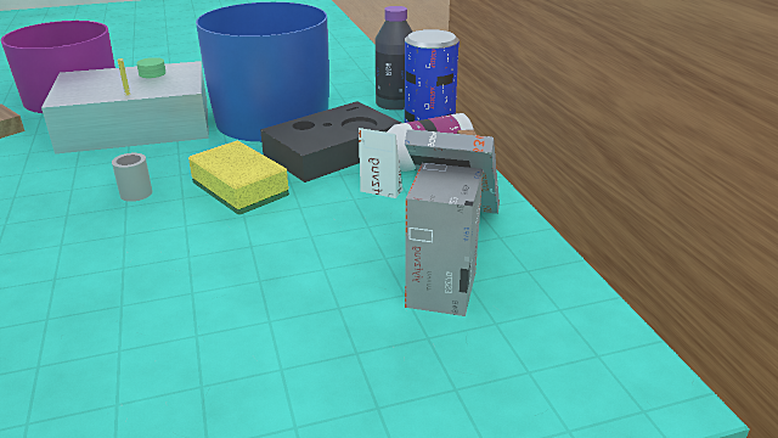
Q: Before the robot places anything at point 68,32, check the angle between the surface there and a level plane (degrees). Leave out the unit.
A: 88
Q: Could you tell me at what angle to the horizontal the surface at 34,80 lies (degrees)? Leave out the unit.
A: 88
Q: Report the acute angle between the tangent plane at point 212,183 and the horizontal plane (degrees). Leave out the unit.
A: 90
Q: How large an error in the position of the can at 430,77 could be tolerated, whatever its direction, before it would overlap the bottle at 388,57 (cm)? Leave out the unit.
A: 4
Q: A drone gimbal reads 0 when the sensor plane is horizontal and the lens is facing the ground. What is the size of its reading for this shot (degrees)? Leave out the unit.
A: 59
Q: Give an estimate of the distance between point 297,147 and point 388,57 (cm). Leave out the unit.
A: 22
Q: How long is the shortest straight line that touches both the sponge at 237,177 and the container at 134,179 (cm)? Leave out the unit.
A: 4
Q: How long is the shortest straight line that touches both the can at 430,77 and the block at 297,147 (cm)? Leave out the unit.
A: 3
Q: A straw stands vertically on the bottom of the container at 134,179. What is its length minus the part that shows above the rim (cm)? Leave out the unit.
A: 3
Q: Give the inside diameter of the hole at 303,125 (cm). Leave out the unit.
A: 3
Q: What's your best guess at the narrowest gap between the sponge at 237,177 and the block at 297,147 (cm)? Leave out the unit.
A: 3
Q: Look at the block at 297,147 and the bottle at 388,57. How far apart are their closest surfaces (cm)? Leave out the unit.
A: 6
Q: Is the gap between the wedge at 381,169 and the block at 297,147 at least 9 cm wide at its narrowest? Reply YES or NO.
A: NO.
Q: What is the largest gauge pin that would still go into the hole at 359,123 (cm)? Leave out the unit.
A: 4
